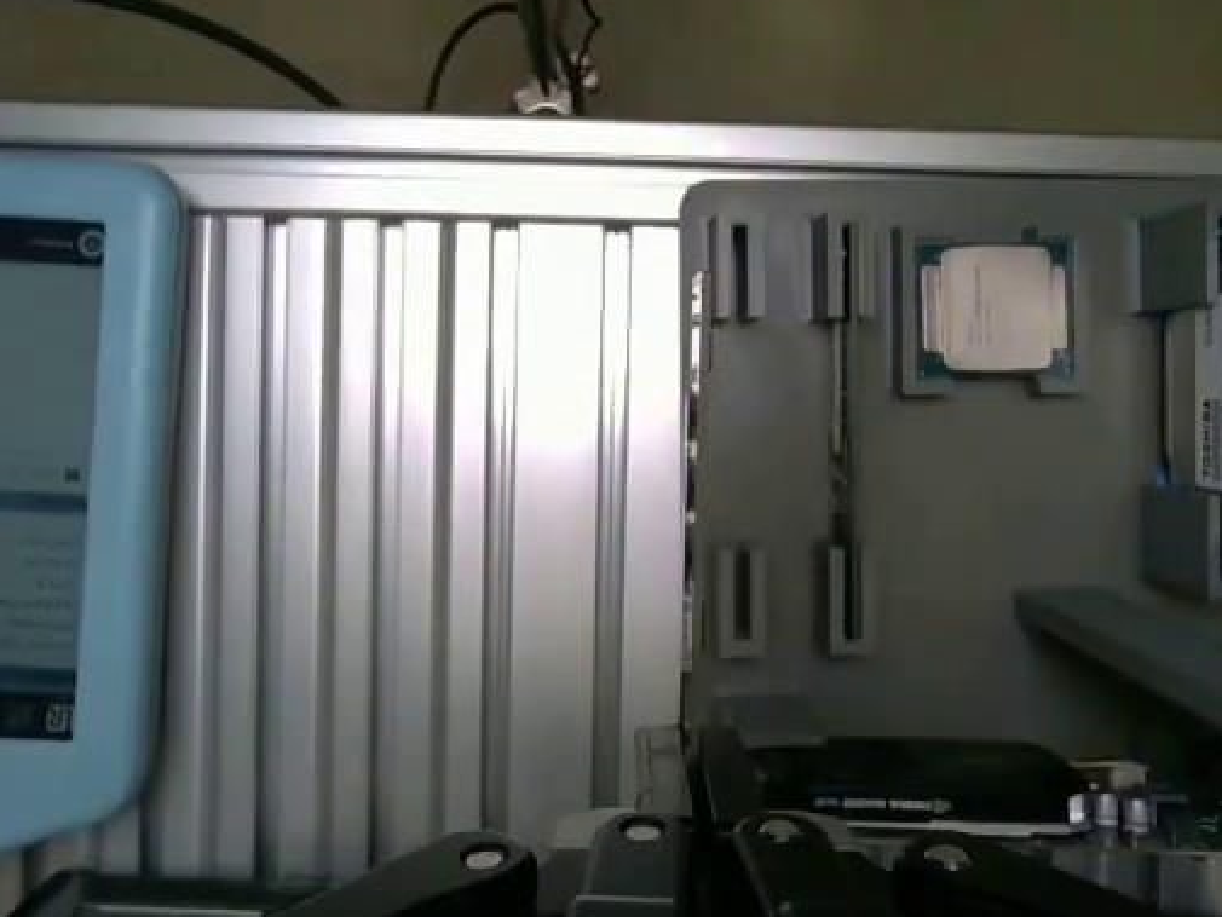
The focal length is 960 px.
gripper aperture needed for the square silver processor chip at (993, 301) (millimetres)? 49
